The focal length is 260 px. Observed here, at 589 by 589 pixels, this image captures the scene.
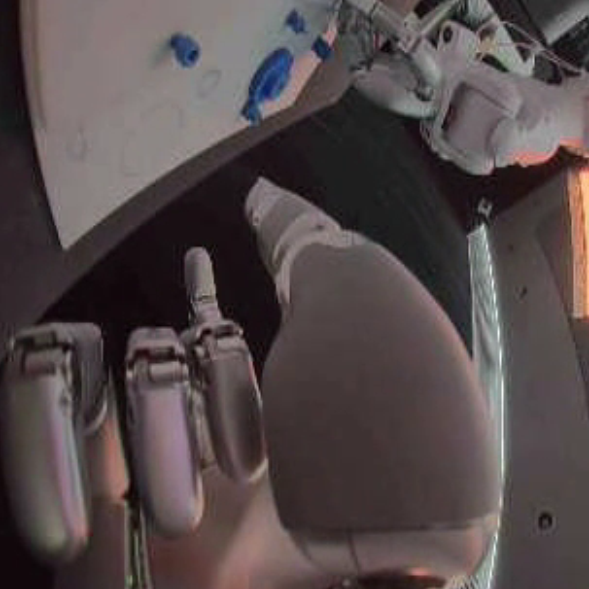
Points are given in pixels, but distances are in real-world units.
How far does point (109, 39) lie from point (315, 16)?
0.791 ft

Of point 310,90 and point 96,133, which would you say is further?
point 310,90

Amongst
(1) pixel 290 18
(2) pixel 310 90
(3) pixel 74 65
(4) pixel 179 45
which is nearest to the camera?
(3) pixel 74 65

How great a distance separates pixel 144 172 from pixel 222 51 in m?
0.11

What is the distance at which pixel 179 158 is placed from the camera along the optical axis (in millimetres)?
238

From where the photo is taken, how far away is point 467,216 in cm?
249.8

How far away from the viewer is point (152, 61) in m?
0.12

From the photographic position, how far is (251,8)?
149mm

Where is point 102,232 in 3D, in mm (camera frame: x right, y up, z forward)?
(-188, 51, 210)

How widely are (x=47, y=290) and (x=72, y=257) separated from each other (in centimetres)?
3.6

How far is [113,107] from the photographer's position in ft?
0.38

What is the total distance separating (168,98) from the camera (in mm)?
157

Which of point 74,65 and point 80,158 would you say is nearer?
point 74,65

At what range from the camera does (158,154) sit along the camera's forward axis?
199 mm

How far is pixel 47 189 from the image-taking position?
0.353ft

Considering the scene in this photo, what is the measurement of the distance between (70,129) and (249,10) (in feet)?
0.46

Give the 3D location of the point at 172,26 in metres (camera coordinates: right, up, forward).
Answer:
(-0.065, 0.120, 0.105)

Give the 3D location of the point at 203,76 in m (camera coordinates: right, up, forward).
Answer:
(-0.070, 0.139, 0.172)

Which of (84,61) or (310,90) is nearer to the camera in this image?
(84,61)

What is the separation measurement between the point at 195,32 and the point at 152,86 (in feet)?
0.13

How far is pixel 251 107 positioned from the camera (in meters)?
0.27

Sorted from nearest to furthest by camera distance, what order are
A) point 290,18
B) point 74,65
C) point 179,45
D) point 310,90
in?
point 74,65 → point 179,45 → point 290,18 → point 310,90

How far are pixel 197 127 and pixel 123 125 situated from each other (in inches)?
3.87
